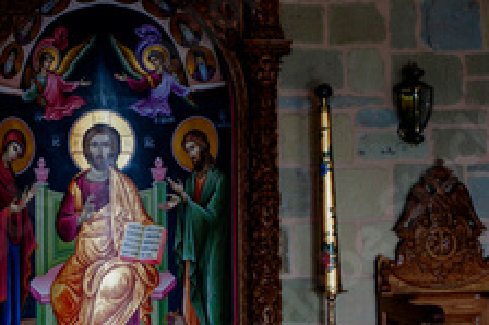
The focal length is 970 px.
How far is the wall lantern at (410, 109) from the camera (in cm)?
403.9
